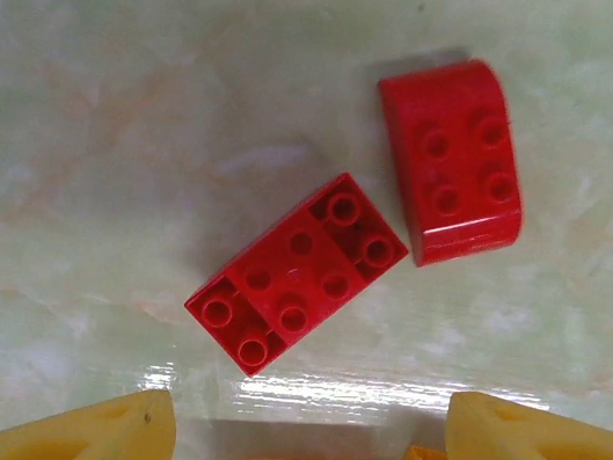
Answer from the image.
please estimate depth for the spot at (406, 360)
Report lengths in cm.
16.3
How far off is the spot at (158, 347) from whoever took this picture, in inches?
6.2
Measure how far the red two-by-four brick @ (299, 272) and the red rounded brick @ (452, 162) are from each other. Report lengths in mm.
55
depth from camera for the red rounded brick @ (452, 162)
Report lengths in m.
0.134
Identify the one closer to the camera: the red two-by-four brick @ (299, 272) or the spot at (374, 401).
red two-by-four brick @ (299, 272)
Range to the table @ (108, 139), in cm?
14.7
